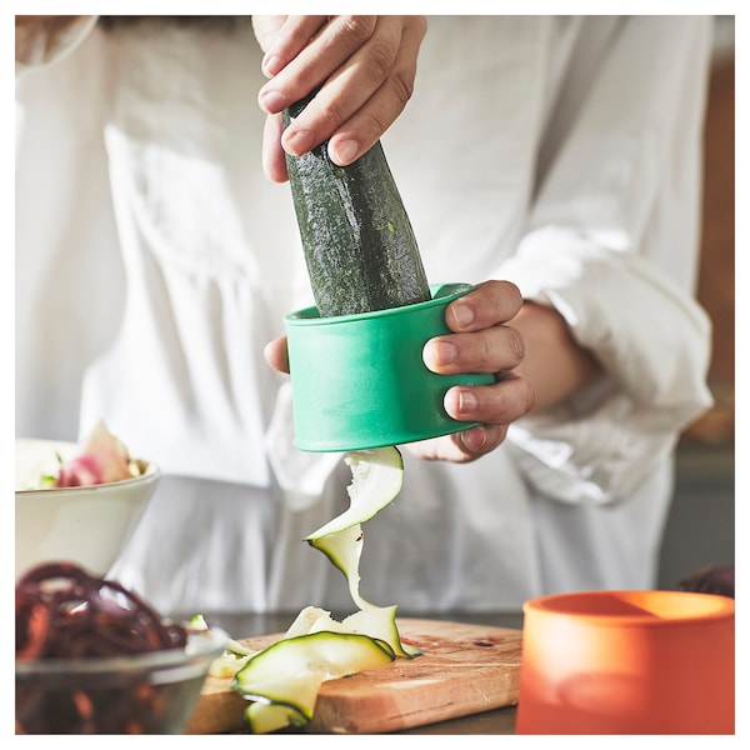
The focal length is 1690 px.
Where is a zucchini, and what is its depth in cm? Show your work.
Location: (353, 231)
Endpoints: (298, 101), (385, 309)
Apparent size = sqrt((385 - 298)^2 + (309 - 101)^2) = 225 px
Real size: about 8.0 cm
Depth = focal length * real size / apparent size = 1690 * 8.0 / 225 = 60.1 cm
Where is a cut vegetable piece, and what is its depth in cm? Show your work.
Location: (303, 674)
Endpoints: (245, 698), (376, 640)
Apparent size = sqrt((376 - 245)^2 + (698 - 640)^2) = 143 px
Real size: about 5.0 cm
Depth = focal length * real size / apparent size = 1690 * 5.0 / 143 = 59.1 cm
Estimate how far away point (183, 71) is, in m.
0.893
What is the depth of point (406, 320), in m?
0.579
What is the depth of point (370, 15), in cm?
61.7
